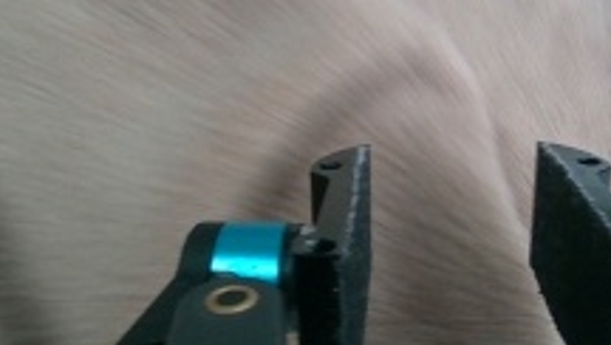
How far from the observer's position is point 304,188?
0.17 metres

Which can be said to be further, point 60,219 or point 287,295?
point 60,219

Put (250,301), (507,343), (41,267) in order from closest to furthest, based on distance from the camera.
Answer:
(250,301) < (507,343) < (41,267)

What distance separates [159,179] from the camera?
178 millimetres

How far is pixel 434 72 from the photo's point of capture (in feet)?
0.61

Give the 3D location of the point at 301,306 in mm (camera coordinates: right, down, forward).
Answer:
(0, 17, 80)

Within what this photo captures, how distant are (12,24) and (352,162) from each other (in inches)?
5.94

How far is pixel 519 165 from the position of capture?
0.18 m

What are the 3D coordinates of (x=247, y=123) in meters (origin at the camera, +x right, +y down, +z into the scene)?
(-0.016, -0.014, 0.182)

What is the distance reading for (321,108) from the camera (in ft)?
0.59

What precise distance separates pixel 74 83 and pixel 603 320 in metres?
0.17

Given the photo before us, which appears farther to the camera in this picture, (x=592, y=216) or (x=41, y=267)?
(x=41, y=267)

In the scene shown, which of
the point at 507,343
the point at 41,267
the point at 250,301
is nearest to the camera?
the point at 250,301

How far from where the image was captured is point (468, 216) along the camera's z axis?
16.3 cm

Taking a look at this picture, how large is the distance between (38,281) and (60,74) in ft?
0.22

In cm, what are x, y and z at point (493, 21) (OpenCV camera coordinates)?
(6.4, -5.1, 20.1)

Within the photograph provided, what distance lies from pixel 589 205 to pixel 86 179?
0.14 m

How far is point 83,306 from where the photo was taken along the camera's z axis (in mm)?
163

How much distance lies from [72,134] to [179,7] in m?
0.05

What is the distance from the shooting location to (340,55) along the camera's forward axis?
18.9cm

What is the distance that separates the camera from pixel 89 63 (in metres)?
0.20

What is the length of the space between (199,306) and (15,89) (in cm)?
15.0

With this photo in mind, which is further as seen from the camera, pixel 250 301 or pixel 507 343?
pixel 507 343
